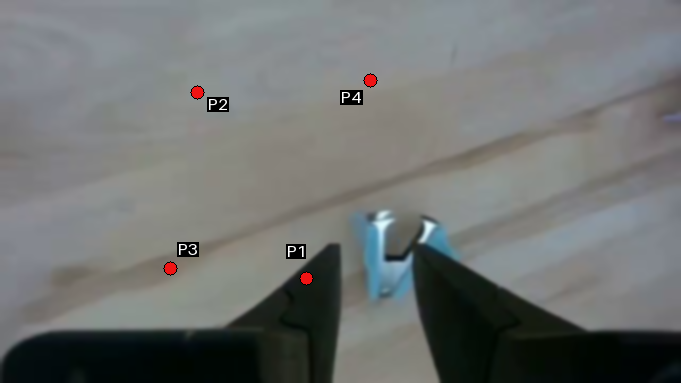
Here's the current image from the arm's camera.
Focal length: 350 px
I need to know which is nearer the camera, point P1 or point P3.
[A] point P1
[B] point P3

A

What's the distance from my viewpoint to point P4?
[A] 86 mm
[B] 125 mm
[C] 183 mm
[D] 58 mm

C

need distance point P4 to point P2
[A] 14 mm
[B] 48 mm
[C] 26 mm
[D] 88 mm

D

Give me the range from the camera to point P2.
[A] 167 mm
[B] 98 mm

A

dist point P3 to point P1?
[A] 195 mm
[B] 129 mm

B

